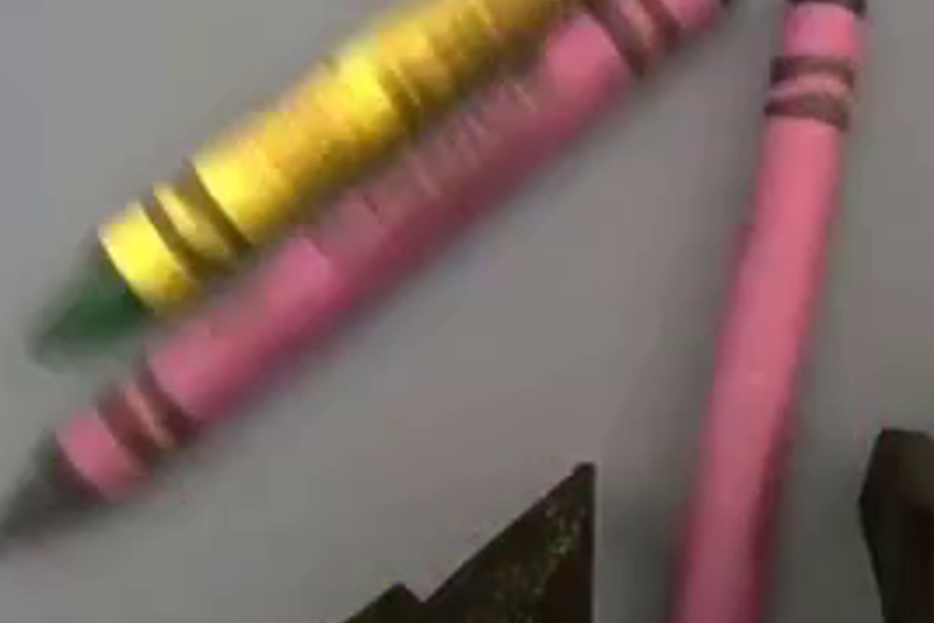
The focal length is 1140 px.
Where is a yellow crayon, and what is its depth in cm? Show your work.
Pixel: (414, 50)
Edge pixels: (369, 25), (438, 117)
Span in pixels = √((438 − 369)² + (117 − 25)²) = 115 px
Real span ≈ 1.1 cm
Distance from the camera = focal length × real span ÷ span in pixels = 1140 × 1.1 ÷ 115 = 10.9 cm
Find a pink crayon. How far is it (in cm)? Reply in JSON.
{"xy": [750, 365], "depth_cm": 10.2}
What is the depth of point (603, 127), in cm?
11.0
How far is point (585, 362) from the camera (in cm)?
10.7
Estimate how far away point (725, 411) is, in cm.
10.2
